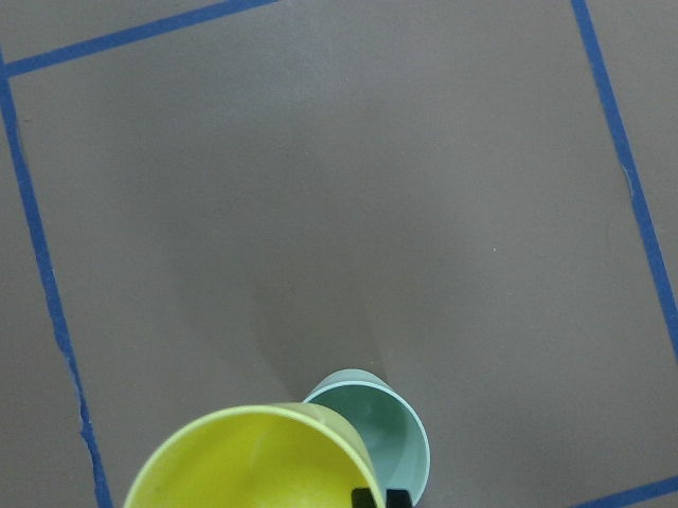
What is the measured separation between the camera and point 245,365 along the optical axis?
13.17 inches

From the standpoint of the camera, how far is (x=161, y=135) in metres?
0.339

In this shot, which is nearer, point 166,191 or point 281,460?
point 281,460

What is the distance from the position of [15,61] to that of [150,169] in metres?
0.123

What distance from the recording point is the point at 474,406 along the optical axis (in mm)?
333

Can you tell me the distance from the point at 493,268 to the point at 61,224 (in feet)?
0.981

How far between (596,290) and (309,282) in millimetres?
197

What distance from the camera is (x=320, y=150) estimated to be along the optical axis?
1.112 feet

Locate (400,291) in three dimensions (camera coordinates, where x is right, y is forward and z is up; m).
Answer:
(0.042, 0.336, -0.027)

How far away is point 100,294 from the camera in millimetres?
336

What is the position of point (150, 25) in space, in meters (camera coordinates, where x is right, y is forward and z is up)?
(-0.132, 0.341, 0.159)

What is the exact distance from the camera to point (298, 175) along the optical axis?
1.110ft

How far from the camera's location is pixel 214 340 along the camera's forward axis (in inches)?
13.19

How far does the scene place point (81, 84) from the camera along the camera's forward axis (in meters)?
0.340

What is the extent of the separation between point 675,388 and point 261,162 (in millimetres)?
325

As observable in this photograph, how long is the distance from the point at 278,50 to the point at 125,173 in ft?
0.447

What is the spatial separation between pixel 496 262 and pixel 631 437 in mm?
151

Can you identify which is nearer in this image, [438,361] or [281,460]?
[281,460]

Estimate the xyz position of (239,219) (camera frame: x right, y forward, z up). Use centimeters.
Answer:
(-6.9, 33.8, 2.3)

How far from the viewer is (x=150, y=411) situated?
334mm
